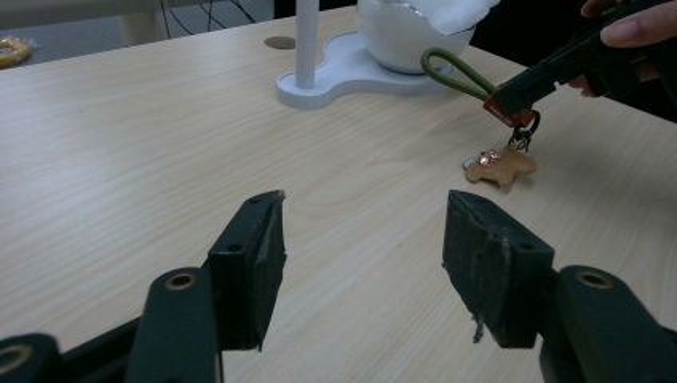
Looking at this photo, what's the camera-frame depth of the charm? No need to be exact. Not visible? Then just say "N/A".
Approx. 12 in

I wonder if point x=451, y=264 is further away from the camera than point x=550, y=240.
No

